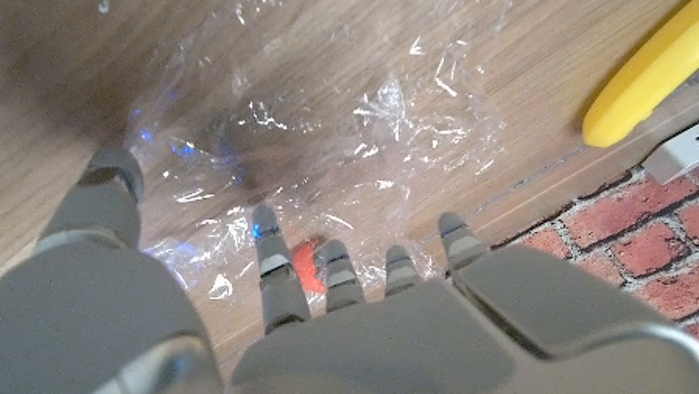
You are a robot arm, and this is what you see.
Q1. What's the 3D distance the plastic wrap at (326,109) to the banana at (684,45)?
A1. 25.5 centimetres.

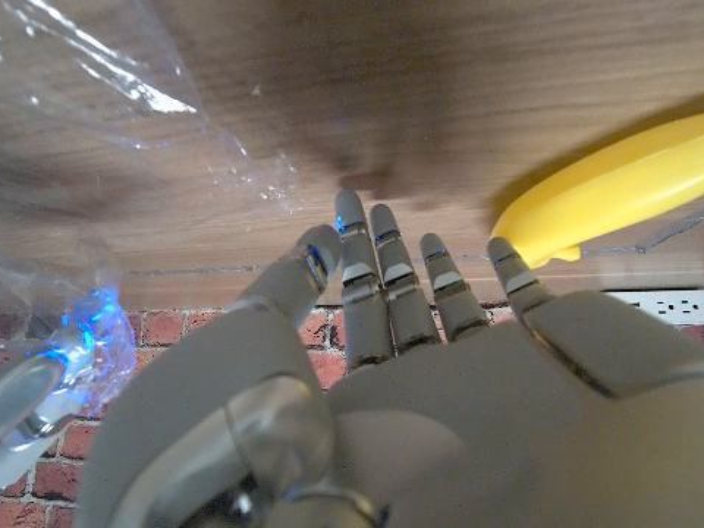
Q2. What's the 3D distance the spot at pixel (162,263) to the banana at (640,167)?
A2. 38.6 centimetres.

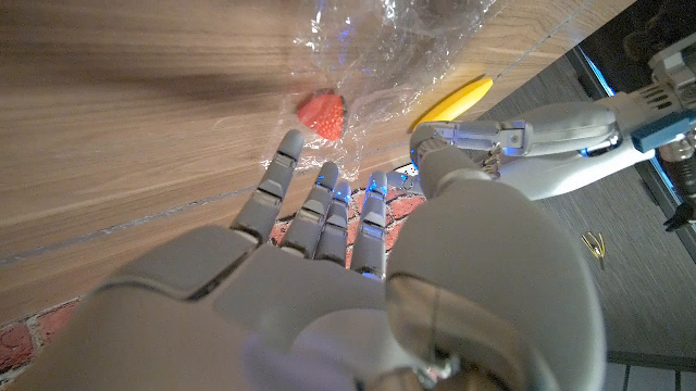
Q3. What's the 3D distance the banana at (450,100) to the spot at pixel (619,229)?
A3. 181.4 centimetres.

